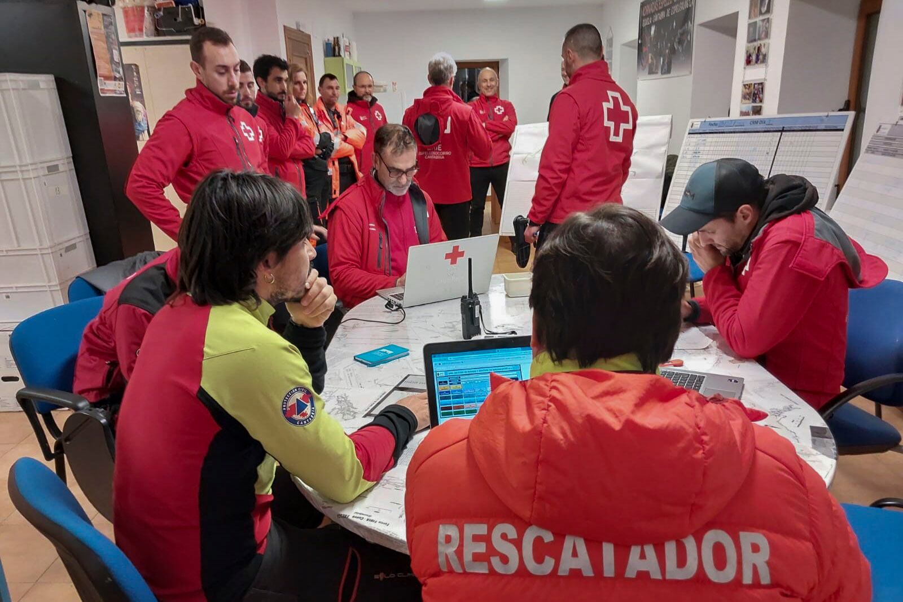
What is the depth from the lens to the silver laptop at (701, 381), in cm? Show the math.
Opposite edges: (660, 374), (744, 387)
Physical size across the view ≈ 20.4 cm
Size in the image = √((744 - 660)² + (387 - 374)²) = 85 px
Focal length ≈ 600 px
Distance = focal length × physical size / size in the image = 600 × 20.4 / 85 = 144.0 cm
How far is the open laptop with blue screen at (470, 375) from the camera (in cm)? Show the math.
Opposite edges: (425, 375), (529, 375)
Physical size across the view ≈ 22.2 cm
Size in the image = 529 - 425 = 104 px
Distance = focal length × physical size / size in the image = 600 × 22.2 / 104 = 128.1 cm
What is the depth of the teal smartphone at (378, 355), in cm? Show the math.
Opposite edges: (359, 362), (406, 348)
Physical size across the view ≈ 13.9 cm
Size in the image = √((406 - 359)² + (362 - 348)²) = 49 px
Distance = focal length × physical size / size in the image = 600 × 13.9 / 49 = 170.2 cm
